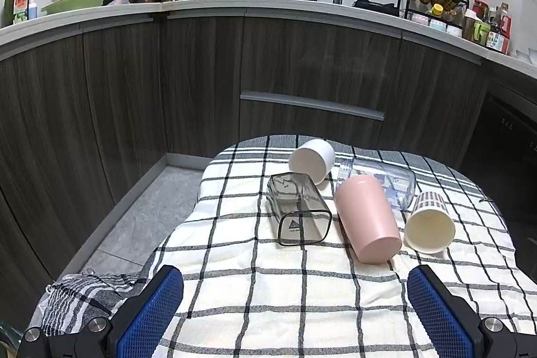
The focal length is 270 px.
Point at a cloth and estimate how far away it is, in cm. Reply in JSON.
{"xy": [289, 354], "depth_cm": 22.6}
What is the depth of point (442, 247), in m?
0.34
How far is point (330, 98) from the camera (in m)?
1.03
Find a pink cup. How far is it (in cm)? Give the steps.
Pixel: (366, 216)
Edge pixels: (344, 229), (391, 209)
Apparent span = sqrt((391 - 344)^2 + (229 - 209)^2) = 51 px
Physical span ≈ 6.6 cm
Distance = focal length * physical span / apparent span = 270 * 6.6 / 51 = 34.9 cm
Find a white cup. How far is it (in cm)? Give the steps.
Pixel: (314, 159)
Edge pixels: (295, 149), (331, 168)
Apparent span = sqrt((331 - 295)^2 + (168 - 149)^2) = 41 px
Physical span ≈ 6.5 cm
Distance = focal length * physical span / apparent span = 270 * 6.5 / 41 = 42.8 cm
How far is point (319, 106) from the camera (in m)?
1.06
